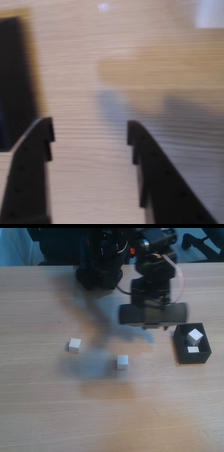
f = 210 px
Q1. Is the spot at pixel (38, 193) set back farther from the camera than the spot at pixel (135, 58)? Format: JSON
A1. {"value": false}

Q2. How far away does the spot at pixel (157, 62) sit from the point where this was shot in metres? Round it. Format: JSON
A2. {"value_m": 0.16}

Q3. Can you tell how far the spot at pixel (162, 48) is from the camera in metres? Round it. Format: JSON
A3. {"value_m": 0.16}

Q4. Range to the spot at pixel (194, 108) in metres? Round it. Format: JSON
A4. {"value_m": 0.17}

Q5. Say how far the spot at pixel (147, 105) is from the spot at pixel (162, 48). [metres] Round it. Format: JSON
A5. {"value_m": 0.05}

